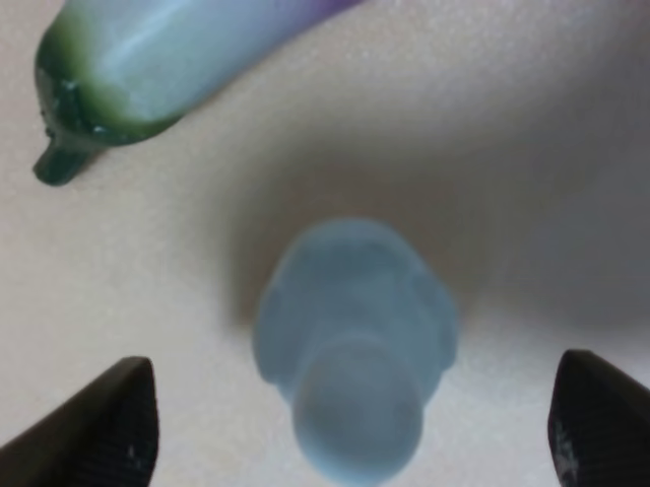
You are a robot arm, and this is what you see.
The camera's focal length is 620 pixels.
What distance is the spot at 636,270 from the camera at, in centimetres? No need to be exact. 15cm
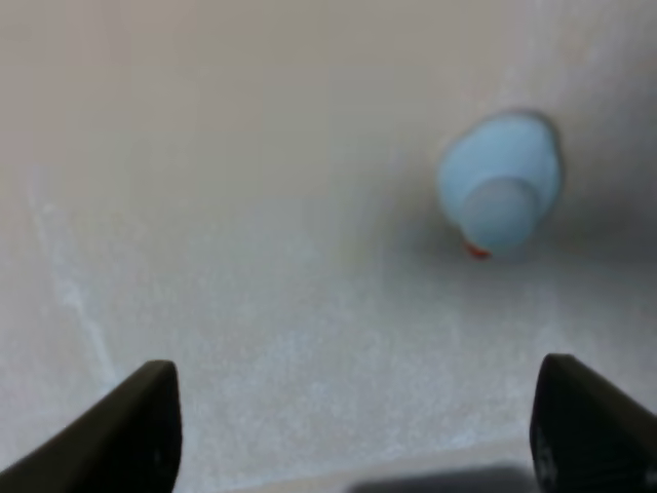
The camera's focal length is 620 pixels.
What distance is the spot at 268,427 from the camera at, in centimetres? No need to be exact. 31cm
